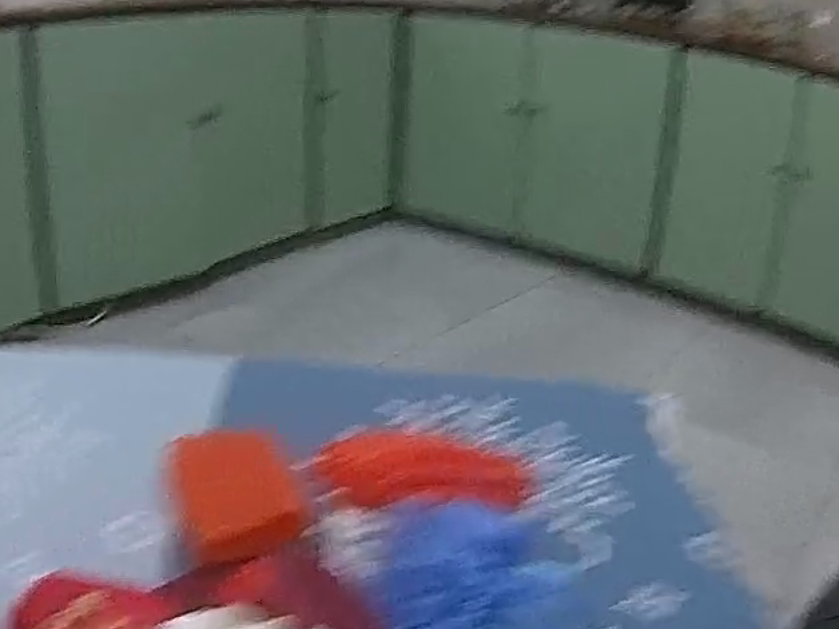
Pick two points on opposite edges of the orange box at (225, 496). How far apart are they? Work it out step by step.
Actual span ≈ 7.1 cm
Edge pixels: (172, 509), (301, 478)
Span in the image = √((301 − 172)² + (509 − 478)²) = 133 px
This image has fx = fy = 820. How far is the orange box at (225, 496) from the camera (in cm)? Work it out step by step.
Depth = focal length × actual span ÷ span in the image = 820 × 7.1 ÷ 133 = 43.8 cm
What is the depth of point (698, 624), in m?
0.378
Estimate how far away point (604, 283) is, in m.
2.240
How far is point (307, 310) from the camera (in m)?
2.014
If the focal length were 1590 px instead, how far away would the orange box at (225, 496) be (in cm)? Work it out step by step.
Depth = focal length × actual span ÷ span in the image = 1590 × 7.1 ÷ 133 = 84.9 cm
